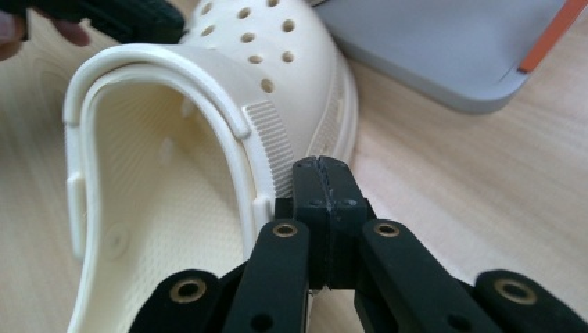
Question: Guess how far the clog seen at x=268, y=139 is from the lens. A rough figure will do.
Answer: From the lens, the clog seen at x=268, y=139 is about 4 inches away.

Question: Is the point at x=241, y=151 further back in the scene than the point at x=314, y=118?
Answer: No

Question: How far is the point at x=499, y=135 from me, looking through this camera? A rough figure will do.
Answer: The z-distance from the camera to the point at x=499, y=135 is 7 inches.

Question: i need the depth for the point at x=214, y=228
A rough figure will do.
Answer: Judging by eye, the point at x=214, y=228 is 7 inches from the camera.

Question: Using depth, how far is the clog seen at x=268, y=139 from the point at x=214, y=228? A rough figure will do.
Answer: The direct distance between the clog seen at x=268, y=139 and the point at x=214, y=228 works out to 4 inches.

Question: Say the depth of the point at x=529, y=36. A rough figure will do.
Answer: The z-distance from the camera to the point at x=529, y=36 is 7 inches.

